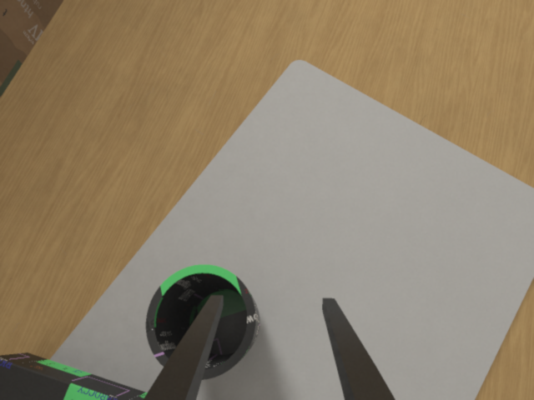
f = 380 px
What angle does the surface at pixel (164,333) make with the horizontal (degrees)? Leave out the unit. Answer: 90
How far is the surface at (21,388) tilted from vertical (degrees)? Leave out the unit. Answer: 90
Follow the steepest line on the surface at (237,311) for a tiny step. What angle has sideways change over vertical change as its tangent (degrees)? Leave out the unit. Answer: 90
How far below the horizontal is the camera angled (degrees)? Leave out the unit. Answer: 71
